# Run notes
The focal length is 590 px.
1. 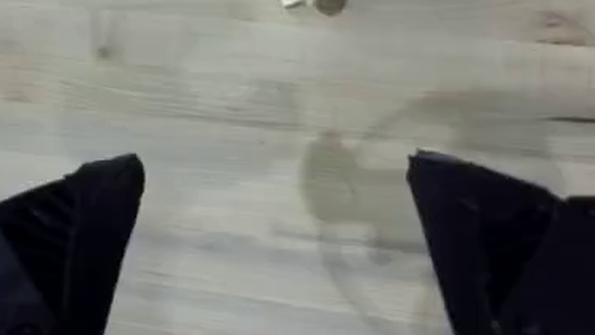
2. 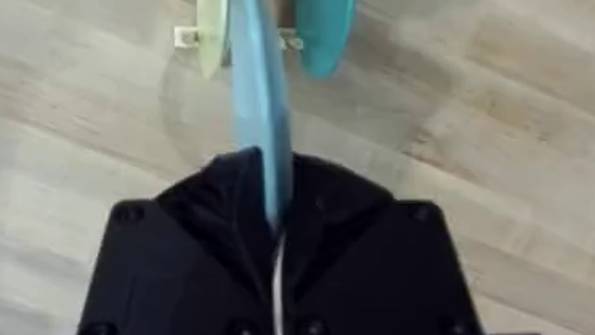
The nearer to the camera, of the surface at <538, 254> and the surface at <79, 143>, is the surface at <79, 143>.
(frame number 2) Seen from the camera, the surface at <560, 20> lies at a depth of 47.8 cm.
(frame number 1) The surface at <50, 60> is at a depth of 51.7 cm.
